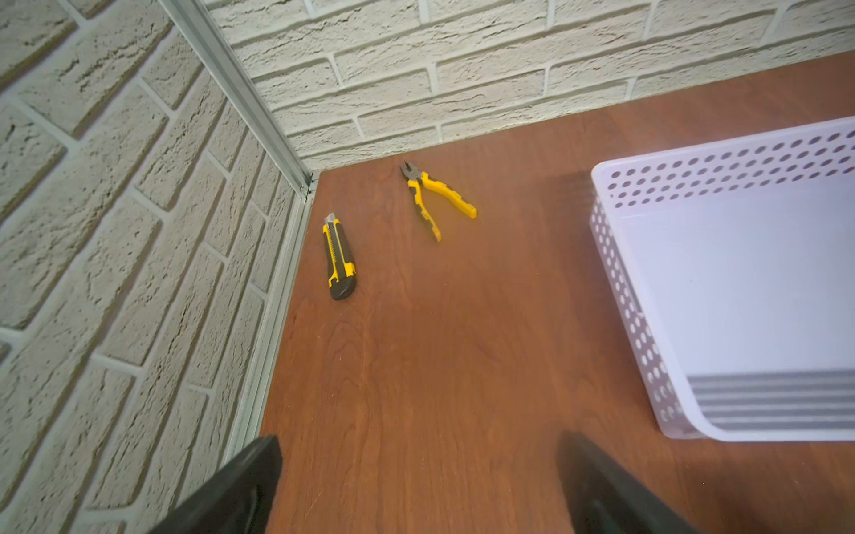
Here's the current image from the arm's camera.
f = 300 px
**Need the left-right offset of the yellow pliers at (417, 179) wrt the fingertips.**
Left 0.008 meters

